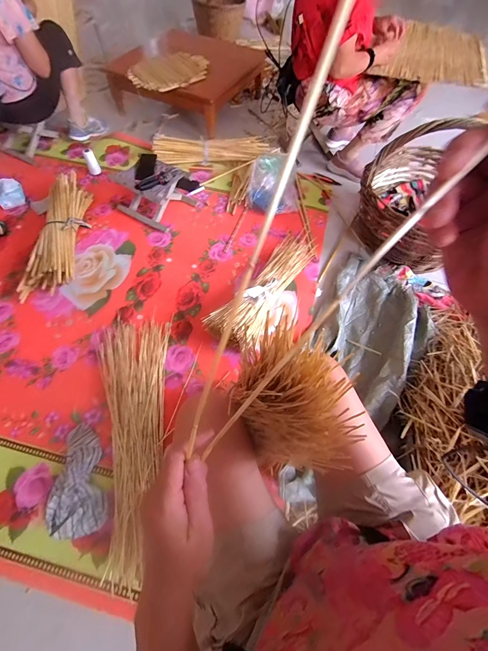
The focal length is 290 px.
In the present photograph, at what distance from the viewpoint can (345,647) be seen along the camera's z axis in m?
0.227

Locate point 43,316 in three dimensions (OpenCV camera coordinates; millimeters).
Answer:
(-729, -32, 1049)

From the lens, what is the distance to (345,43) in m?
1.039

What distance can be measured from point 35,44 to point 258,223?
3.838 feet

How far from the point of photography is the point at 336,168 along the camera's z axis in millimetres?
1567

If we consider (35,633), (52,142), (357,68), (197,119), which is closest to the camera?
(35,633)

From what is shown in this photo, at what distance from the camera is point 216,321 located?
37.93 inches

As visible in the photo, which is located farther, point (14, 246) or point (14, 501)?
point (14, 246)

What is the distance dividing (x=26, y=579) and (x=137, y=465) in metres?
0.334

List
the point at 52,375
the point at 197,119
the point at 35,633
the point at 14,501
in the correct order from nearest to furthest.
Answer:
the point at 35,633 → the point at 14,501 → the point at 52,375 → the point at 197,119

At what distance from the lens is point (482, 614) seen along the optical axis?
0.194 metres

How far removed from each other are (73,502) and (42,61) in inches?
68.65

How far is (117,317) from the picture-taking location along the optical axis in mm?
1022

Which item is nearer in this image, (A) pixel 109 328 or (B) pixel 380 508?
(B) pixel 380 508

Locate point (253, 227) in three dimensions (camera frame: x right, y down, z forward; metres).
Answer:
(0.044, -0.464, 1.363)

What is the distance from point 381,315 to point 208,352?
2.190 ft

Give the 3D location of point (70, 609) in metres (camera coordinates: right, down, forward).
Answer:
(-0.396, 0.649, 0.657)

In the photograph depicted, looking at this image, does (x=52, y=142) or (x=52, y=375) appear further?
(x=52, y=142)

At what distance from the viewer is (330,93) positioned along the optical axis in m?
1.212

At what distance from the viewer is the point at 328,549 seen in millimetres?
391

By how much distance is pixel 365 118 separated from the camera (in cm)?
131.7

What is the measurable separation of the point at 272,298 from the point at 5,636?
3.560 ft

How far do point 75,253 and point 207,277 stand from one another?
55.5 centimetres
